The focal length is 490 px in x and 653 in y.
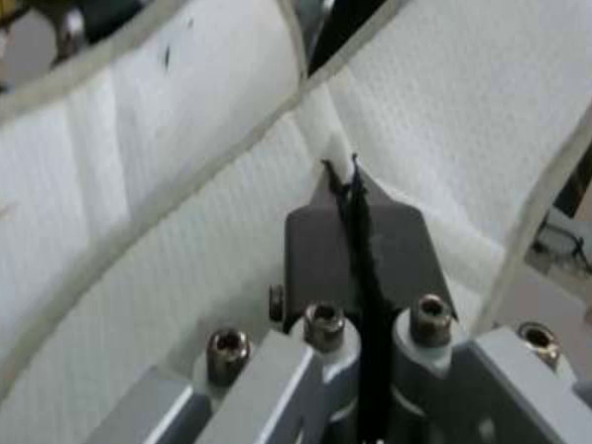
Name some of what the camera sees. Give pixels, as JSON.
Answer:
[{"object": "held slipper", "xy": [469, 89]}]

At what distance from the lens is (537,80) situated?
0.620 ft

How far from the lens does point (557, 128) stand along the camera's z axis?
188mm

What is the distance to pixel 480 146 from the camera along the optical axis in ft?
0.61

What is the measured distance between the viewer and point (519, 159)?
188 mm

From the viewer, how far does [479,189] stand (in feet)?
0.59

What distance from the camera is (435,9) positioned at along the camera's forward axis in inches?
8.08

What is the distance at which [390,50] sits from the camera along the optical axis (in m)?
0.20
